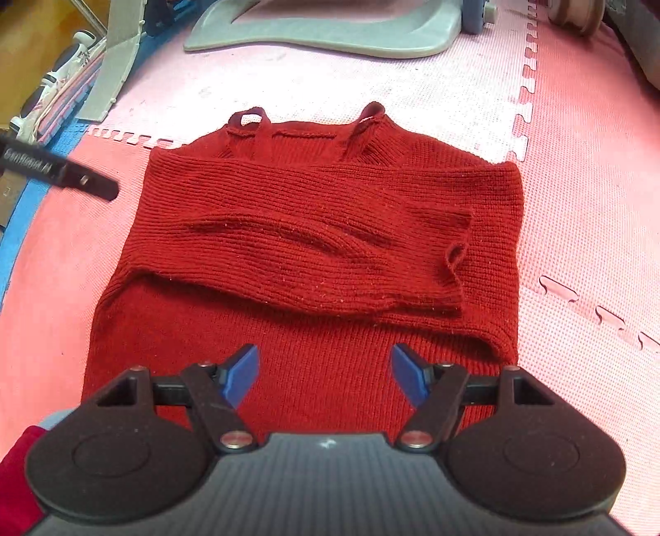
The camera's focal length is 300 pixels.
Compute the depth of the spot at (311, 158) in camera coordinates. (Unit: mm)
338 mm
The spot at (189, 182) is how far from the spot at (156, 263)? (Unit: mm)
105 mm
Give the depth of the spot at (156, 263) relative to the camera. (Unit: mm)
297 mm
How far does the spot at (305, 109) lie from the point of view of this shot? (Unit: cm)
38.0 cm
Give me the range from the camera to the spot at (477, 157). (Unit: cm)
28.1 cm
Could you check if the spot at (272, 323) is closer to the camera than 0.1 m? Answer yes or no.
No
